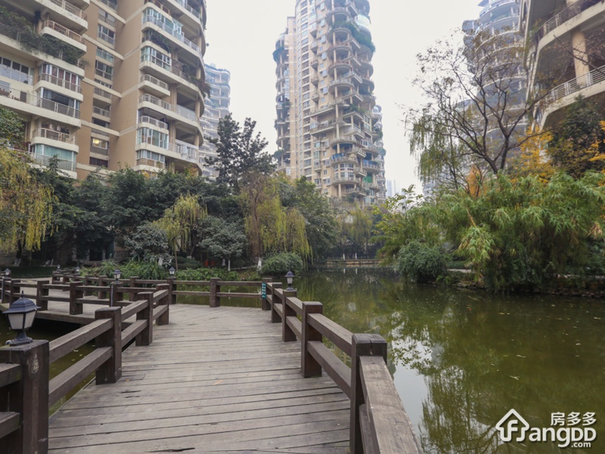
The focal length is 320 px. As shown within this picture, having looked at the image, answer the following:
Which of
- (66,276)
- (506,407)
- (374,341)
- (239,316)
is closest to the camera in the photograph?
(374,341)

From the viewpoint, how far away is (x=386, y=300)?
10789 millimetres

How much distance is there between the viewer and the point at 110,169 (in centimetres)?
2452

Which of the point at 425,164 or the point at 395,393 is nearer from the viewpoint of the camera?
the point at 395,393

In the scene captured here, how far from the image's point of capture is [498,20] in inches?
2106

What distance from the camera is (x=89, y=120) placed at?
2325 cm

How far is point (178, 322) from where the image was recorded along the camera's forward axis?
6.04m

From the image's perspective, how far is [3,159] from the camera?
995 cm

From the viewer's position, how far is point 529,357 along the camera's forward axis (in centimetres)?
502

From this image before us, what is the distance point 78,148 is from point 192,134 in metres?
9.63

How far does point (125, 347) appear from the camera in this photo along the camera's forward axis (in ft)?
20.5

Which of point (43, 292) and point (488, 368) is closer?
point (488, 368)

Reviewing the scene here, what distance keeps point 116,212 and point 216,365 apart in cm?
1583

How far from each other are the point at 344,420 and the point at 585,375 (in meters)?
4.15

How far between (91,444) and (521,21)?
27.1 metres

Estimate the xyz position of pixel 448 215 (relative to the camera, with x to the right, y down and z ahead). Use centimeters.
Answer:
(490, -38, 1063)

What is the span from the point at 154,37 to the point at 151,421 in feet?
96.5

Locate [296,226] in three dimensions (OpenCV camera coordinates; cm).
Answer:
(-33, -2, 1834)

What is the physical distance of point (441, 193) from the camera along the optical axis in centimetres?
1375

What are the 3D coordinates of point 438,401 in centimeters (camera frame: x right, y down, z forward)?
(166, 212, 386)

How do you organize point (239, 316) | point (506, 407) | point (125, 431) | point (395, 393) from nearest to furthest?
point (395, 393) → point (125, 431) → point (506, 407) → point (239, 316)

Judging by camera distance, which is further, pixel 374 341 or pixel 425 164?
pixel 425 164

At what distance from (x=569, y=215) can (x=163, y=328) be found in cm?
1062
